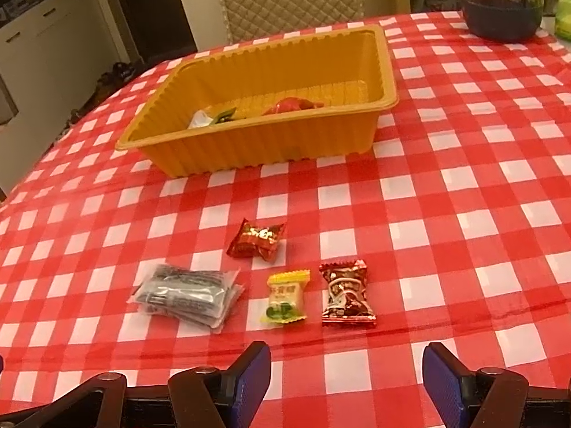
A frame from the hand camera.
<question>To place the orange tray at x=267, y=137 at the yellow-green candy at x=286, y=297, would a person move it down or up in the picture?</question>
<answer>down</answer>
<question>Which vertical direction in the frame gets the grey-black packet over to the orange tray at x=267, y=137?</question>
<answer>up</answer>
<question>Looking at the gripper camera image, is the grey-black packet narrower than 7 cm?</question>
<answer>Yes</answer>
<question>From the dark red candy at x=348, y=293 to the orange tray at x=267, y=137: what is the 3D move in camera-relative left/right, up/down and forward/back? Measure in centimetres.</question>
<answer>left by 7.4 / up by 13.1 / forward by 9.8</answer>
<question>Pretend the robot grabs the grey-black packet and brings it to the dark red candy at x=348, y=293. Does the gripper carry it left or right in the frame?</question>
<answer>right</answer>
